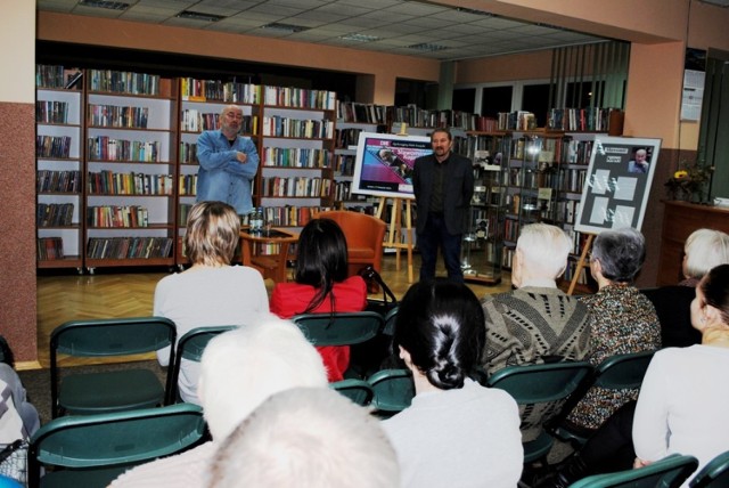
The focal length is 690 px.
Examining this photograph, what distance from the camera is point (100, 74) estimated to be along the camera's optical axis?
7.60 metres

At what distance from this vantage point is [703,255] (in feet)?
10.4

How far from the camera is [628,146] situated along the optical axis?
702 cm

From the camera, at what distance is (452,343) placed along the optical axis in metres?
1.66

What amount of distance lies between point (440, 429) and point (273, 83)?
436 inches

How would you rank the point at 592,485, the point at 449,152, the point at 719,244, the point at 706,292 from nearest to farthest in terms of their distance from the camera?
the point at 592,485 → the point at 706,292 → the point at 719,244 → the point at 449,152

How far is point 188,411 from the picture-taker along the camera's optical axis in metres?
1.79

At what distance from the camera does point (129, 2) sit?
837 centimetres

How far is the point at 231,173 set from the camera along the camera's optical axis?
6.66m

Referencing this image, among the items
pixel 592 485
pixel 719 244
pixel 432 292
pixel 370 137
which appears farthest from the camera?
pixel 370 137

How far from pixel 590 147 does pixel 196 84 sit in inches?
181

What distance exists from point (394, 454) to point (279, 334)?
1.83ft

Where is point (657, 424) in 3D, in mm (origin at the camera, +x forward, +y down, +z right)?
(2023, 528, 857)

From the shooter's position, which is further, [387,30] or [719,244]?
[387,30]

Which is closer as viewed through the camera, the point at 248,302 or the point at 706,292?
the point at 706,292

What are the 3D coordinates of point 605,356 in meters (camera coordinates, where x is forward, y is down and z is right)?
(2.65, 0.43, 0.92)

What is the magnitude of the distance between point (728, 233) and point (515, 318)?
468 cm

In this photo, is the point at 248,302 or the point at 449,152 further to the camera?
the point at 449,152

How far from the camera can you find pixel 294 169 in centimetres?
911

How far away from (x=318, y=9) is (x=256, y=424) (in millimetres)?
8134

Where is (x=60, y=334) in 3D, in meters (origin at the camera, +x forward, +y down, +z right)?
(2.50, 0.33, -1.09)

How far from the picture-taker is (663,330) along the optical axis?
10.0ft

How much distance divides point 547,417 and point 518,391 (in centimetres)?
32
